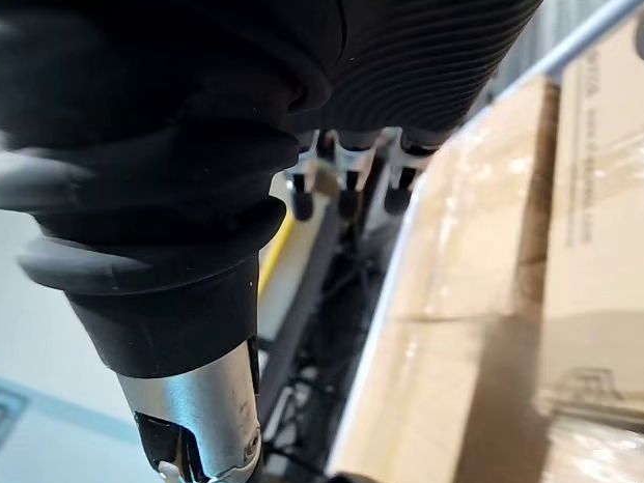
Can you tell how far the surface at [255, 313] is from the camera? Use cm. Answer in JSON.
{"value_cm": 8.5}
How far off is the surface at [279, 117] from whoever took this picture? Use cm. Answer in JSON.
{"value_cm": 6.2}
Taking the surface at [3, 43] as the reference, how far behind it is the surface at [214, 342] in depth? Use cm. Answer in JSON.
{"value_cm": 3.8}
